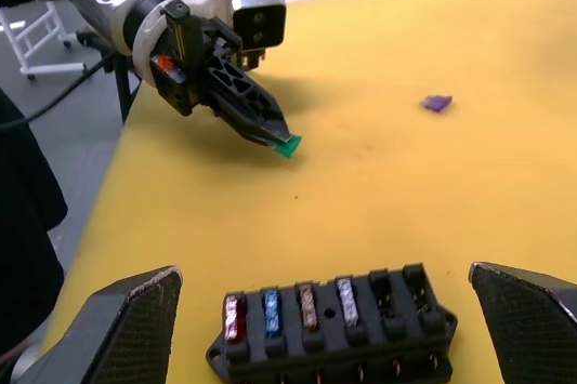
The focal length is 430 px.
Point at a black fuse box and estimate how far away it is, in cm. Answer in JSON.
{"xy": [391, 348], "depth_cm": 16.5}
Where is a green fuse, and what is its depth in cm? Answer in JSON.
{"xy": [285, 148], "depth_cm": 27.6}
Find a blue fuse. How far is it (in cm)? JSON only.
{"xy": [271, 298], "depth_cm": 17.8}
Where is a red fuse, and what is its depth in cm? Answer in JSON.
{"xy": [235, 316], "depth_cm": 17.4}
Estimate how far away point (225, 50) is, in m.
0.279
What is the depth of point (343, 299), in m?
0.172
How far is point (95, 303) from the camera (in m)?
0.072
